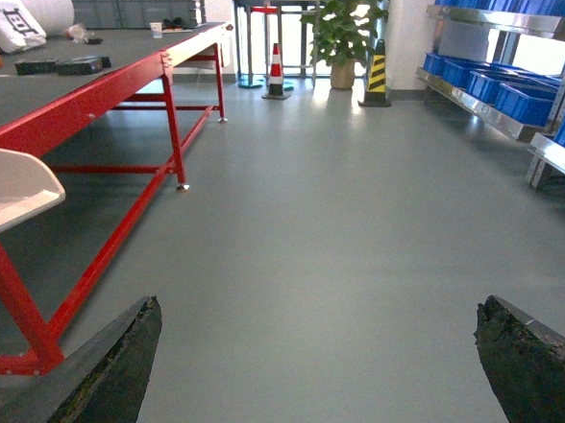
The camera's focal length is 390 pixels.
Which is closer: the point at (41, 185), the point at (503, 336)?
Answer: The point at (503, 336)
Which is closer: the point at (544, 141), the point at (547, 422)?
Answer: The point at (547, 422)
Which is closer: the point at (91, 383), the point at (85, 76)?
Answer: The point at (91, 383)
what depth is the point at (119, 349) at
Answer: ~7.7cm
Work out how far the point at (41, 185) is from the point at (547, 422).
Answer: ~30.2cm
